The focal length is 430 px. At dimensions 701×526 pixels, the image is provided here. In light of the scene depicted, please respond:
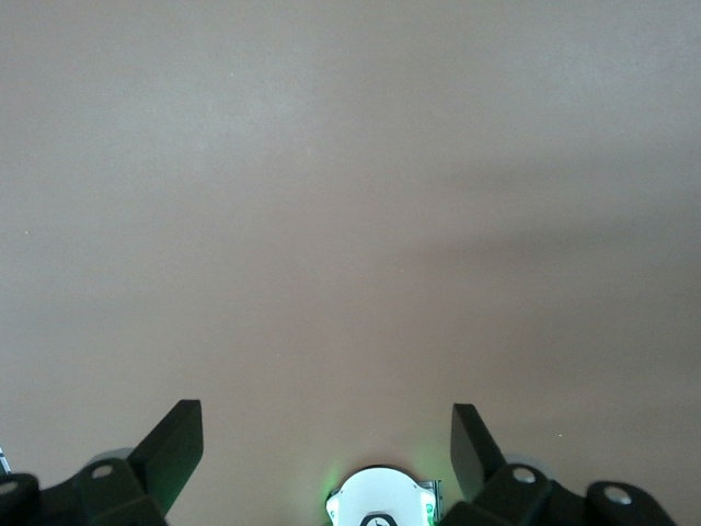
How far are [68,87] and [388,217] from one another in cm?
45.5

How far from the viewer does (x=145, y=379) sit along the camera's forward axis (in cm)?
67.4

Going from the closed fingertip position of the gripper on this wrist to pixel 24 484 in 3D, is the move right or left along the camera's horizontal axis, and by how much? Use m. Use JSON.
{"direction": "left", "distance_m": 0.066}

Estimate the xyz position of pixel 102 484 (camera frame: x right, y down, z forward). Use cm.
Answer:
(-5.9, 5.1, 9.9)

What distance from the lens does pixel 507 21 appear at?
1.686ft

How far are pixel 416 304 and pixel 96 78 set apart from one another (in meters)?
0.527

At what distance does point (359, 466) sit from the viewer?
70.8cm

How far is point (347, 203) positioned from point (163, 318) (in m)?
0.331

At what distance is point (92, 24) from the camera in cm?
53.0

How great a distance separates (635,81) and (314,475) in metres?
0.745

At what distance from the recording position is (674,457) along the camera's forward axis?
2.241ft

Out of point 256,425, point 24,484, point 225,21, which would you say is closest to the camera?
point 24,484

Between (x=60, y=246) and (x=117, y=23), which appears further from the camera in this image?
(x=60, y=246)

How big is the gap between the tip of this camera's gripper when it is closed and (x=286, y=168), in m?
0.460

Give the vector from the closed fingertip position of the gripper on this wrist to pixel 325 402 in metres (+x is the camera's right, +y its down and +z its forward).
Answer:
(-0.034, 0.153, 0.511)

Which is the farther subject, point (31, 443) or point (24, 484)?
point (31, 443)

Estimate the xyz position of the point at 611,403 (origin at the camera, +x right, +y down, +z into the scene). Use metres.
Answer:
(0.404, 0.213, 0.659)

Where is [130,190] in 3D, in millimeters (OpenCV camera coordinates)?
(-311, -108, 588)

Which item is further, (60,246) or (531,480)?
(60,246)

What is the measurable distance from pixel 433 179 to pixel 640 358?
420 mm

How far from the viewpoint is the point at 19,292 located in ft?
2.091

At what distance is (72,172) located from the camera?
0.584 metres

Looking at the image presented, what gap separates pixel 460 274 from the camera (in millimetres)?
608

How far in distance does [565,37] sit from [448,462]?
0.643 metres

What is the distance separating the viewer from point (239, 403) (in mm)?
681

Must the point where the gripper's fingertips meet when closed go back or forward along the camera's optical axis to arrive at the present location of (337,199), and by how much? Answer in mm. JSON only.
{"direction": "forward", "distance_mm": 418}

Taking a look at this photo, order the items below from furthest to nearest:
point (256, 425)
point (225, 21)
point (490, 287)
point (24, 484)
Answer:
1. point (256, 425)
2. point (490, 287)
3. point (225, 21)
4. point (24, 484)
